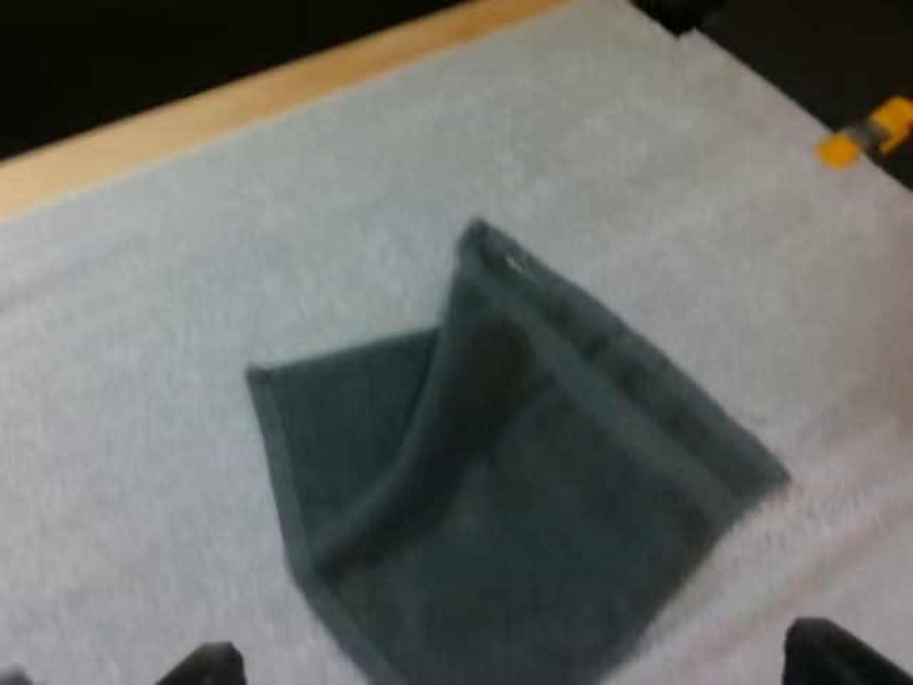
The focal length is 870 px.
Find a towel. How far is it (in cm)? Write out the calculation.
Pixel: (514, 473)
Edge pixels: (326, 627), (618, 320)
Size in the image = sqrt((618 - 326)**2 + (627 - 320)**2) = 424 px
Real size ~ 24.8 cm
Distance from the camera = focal length * real size / size in the image = 870 * 24.8 / 424 = 50.9 cm
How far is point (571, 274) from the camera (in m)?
0.552
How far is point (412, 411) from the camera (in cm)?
49.0
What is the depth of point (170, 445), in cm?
45.9
